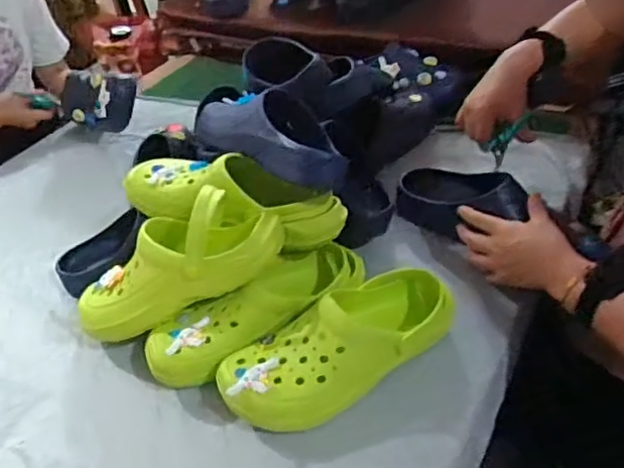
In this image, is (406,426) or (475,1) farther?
(475,1)

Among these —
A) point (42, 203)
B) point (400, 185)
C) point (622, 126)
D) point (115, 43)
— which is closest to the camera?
point (400, 185)

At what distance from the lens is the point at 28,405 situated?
2.193 feet

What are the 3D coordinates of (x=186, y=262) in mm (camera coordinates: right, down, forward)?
(-135, 31, 622)

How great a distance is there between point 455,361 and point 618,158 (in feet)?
1.967

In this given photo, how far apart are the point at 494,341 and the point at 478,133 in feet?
0.875

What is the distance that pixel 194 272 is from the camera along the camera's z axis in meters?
0.623

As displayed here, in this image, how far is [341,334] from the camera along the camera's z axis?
60.7 centimetres

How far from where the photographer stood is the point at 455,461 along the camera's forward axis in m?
0.607

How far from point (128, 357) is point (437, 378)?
36.5 centimetres

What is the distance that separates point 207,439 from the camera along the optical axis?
60.5 cm

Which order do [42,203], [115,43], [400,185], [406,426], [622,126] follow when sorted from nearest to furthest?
[406,426], [400,185], [42,203], [622,126], [115,43]

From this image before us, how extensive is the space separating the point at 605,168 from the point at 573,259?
551 millimetres

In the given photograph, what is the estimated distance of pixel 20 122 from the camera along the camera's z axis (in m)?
1.101

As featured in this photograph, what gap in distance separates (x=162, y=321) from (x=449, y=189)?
0.398m

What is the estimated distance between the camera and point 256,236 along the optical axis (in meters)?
0.613

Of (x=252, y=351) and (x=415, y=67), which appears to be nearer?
(x=252, y=351)

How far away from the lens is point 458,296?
726 mm

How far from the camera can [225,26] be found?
4.050ft

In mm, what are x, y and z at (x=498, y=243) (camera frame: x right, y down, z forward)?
(216, 11, 680)

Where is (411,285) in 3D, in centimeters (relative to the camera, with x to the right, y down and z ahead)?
(12.0, 6.2, 70.2)

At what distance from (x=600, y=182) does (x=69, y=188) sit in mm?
963

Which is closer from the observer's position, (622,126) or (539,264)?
(539,264)
